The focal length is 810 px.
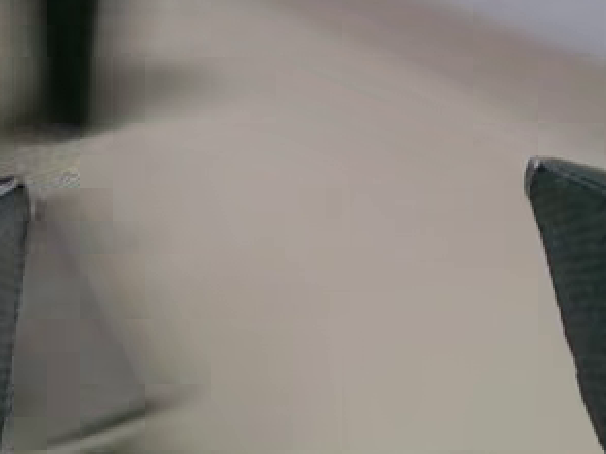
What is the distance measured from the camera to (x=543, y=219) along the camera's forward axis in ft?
0.340

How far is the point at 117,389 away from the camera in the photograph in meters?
0.284

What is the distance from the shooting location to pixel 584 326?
0.095m

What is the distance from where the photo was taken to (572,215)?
0.314 feet

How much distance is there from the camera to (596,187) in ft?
0.296

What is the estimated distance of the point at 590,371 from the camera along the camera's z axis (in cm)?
9.4

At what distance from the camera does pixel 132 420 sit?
271 mm
